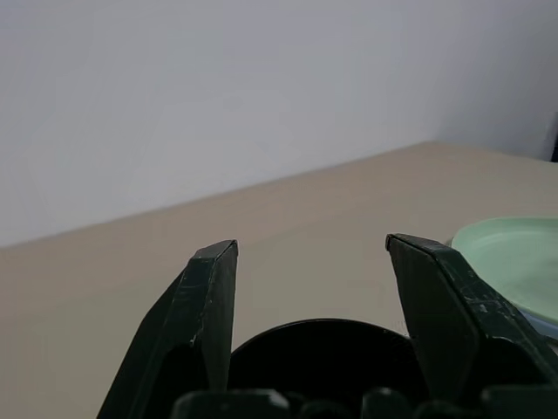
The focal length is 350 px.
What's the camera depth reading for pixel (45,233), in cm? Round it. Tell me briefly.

Looks like 50 centimeters.

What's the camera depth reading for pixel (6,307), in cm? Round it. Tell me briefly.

Looks like 35 centimeters.

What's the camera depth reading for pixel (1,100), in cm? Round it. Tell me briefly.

Looks like 42 centimeters.

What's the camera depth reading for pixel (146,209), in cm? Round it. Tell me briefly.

Looks like 56 centimeters.

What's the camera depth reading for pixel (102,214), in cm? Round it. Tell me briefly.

Looks like 53 centimeters.

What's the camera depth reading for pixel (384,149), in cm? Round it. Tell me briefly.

Looks like 83 centimeters.

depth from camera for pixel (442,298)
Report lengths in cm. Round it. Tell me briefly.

About 7 centimeters.

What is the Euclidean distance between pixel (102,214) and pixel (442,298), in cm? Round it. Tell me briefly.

Around 55 centimeters, point to point.

